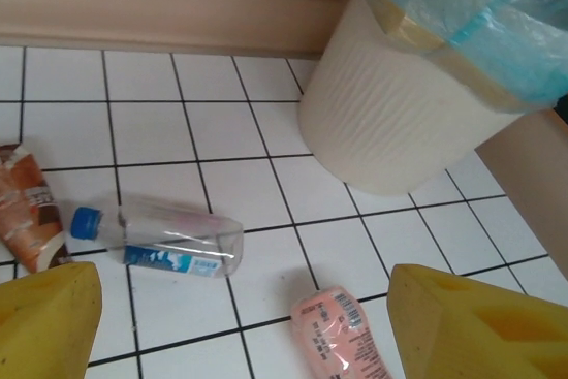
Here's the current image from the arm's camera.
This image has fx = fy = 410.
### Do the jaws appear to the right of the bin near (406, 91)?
no

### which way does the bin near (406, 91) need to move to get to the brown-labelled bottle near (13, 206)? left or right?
left

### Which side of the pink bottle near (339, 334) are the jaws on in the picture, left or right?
left

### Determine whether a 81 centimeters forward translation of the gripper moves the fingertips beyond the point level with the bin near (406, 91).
yes

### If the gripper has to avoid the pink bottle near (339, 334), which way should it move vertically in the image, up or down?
up

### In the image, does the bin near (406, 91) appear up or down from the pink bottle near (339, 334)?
up

